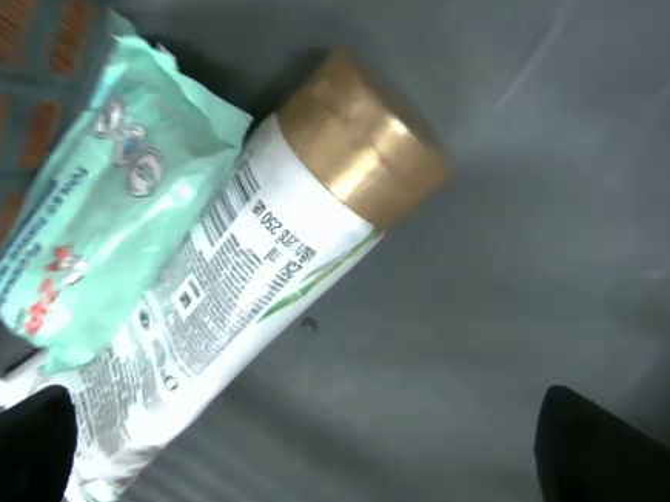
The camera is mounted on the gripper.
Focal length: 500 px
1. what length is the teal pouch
10.3 cm.
